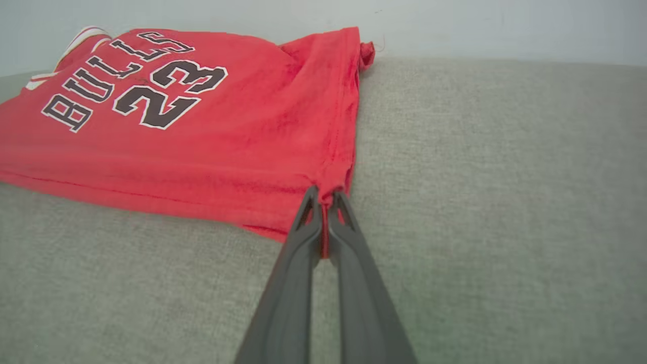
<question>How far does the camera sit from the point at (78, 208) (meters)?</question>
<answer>I'd estimate 0.157 meters.</answer>
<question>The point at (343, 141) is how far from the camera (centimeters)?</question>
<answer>Approximately 15.9 centimeters.</answer>
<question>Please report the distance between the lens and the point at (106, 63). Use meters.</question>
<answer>Roughly 0.250 meters from the viewpoint.</answer>
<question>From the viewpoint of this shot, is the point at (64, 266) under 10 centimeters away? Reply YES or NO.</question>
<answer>NO.</answer>
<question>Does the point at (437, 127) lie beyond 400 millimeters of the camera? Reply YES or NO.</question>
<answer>NO.</answer>
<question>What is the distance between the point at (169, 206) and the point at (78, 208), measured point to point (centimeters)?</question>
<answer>About 6.9 centimeters, straight-line.</answer>
